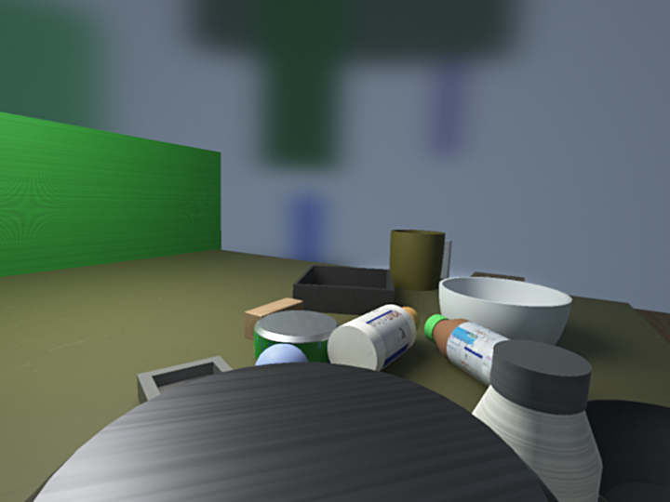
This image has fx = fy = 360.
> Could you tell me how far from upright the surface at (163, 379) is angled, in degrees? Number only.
1
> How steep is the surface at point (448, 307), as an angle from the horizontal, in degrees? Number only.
82
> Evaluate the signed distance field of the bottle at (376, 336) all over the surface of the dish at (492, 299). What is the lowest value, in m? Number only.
0.041
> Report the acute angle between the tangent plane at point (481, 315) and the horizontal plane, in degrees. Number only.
84
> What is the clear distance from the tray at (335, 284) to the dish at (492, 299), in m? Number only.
0.060
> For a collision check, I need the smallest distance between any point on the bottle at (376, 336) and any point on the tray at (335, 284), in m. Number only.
0.077
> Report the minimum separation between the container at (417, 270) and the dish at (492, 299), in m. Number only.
0.145
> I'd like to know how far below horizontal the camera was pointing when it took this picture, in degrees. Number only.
8
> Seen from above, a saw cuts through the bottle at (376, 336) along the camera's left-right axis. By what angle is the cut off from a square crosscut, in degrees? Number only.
35
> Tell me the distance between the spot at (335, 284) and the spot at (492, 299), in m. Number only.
0.269
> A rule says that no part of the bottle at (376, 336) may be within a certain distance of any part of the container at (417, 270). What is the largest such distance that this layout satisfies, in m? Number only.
0.246
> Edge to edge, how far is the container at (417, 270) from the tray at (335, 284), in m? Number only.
0.025
